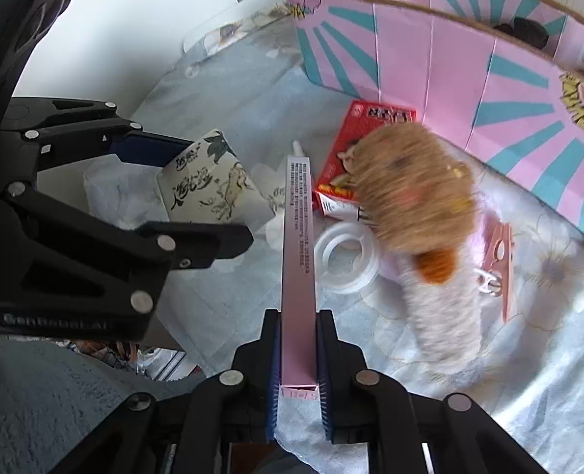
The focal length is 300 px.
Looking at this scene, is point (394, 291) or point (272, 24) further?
point (272, 24)

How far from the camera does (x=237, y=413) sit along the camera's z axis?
0.208 feet

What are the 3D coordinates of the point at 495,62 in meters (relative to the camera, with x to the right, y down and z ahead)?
(0.116, -0.100, 0.121)

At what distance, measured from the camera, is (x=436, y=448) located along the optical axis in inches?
2.14

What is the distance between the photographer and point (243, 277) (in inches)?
7.53

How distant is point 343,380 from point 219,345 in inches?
4.48

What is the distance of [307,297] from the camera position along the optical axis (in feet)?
0.380

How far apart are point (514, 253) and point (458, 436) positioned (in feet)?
0.508

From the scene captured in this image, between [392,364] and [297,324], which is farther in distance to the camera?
[392,364]

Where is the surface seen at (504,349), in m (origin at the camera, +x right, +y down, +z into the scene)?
(0.125, 0.067, 0.137)

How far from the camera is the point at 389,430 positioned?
2.09 inches

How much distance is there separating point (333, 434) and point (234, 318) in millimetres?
124

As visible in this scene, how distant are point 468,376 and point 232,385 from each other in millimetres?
140

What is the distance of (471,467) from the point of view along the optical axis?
0.040m

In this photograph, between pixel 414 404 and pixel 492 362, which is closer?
pixel 414 404

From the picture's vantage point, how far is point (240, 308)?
7.15 inches

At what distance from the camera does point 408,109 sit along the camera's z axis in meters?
0.191

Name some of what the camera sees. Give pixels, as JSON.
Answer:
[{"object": "plush toy", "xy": [419, 184]}]
